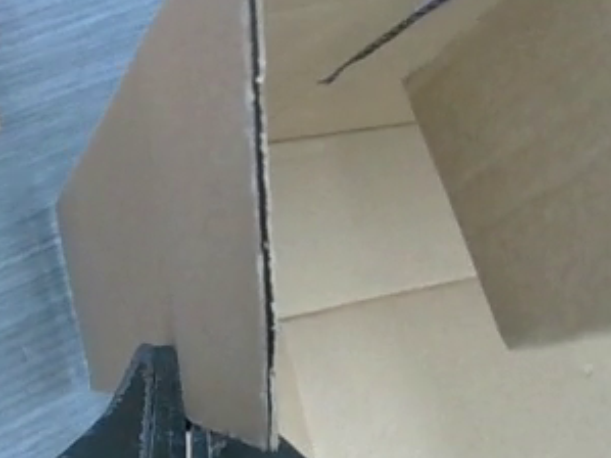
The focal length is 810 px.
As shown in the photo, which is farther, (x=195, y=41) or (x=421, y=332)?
(x=421, y=332)

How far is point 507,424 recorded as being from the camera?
290 millimetres

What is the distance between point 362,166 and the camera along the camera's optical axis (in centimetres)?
29.3

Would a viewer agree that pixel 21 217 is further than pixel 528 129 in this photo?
Yes

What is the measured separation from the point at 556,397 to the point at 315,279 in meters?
0.101

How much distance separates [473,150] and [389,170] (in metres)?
0.098

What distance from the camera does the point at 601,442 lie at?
0.995 ft

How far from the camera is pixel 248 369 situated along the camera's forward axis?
100 millimetres

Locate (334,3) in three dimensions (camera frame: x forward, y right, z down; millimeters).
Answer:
(162, 5, -44)

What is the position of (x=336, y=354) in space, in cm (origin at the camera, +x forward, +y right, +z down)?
(27.2, 1.0, 4.2)

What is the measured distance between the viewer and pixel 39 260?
245 millimetres

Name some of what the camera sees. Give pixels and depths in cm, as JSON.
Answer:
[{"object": "upright cardboard wall", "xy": [162, 205], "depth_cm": 13.1}]

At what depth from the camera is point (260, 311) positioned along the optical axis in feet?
0.316

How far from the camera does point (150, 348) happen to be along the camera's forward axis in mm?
142

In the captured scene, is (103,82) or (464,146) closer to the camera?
(464,146)

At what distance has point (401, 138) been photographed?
0.302m

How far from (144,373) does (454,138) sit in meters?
0.111

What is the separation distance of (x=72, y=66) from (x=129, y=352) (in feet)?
0.447
